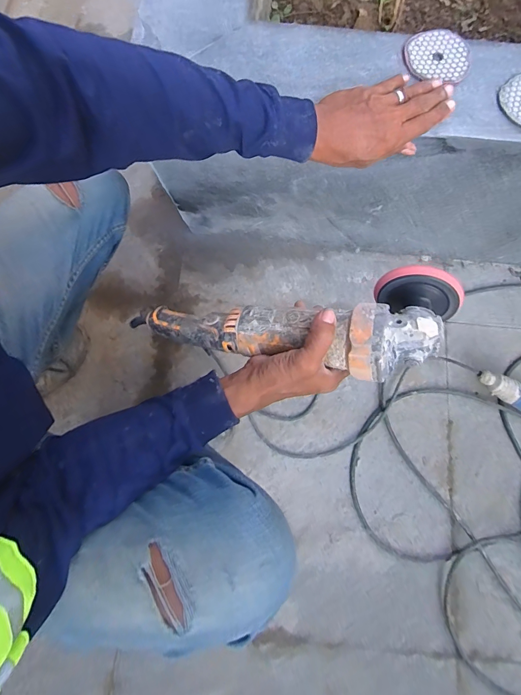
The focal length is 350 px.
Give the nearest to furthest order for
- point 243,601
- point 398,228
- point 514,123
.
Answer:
point 243,601 < point 514,123 < point 398,228

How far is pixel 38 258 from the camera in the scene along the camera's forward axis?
48.5 cm

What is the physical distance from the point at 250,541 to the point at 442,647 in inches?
23.91

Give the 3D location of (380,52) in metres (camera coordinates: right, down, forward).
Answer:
(0.154, -0.378, 0.369)

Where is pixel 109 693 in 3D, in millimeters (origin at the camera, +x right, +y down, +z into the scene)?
(-246, 550, 714)

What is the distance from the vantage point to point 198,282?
76.8cm

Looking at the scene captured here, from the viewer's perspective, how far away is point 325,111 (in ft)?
1.091

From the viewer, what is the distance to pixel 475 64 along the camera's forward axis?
360 mm

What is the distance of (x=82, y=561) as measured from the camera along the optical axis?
0.358m

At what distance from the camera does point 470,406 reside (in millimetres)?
718

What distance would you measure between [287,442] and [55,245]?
0.539 metres

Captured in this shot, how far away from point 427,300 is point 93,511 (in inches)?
15.37

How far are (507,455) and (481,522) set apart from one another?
0.440 ft

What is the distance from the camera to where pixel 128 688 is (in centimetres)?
73.0

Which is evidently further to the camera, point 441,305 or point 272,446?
point 272,446

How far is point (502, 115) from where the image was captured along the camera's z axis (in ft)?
1.178

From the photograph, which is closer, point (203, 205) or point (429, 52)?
point (429, 52)

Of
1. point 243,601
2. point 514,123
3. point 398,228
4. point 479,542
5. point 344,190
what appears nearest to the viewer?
point 243,601

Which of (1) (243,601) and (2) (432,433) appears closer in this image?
(1) (243,601)

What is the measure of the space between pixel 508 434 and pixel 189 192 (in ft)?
2.543

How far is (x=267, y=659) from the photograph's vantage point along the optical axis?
0.726 meters

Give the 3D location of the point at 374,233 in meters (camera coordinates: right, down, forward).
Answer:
(0.234, -0.239, 0.661)

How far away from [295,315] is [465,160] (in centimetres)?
30.5
